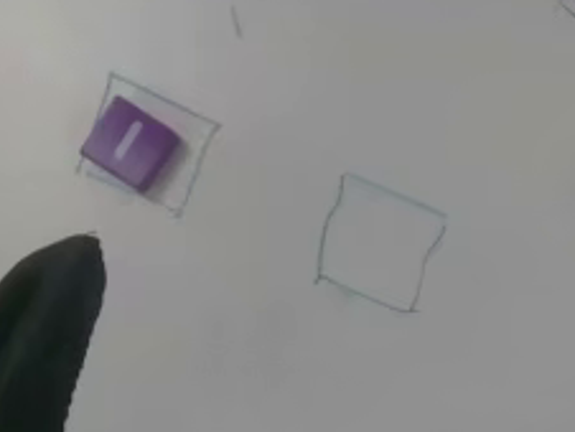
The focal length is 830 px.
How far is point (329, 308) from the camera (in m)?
0.368
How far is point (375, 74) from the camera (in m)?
0.366
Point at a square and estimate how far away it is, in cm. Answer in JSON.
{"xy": [385, 229], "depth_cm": 36.8}
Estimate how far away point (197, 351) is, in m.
0.366
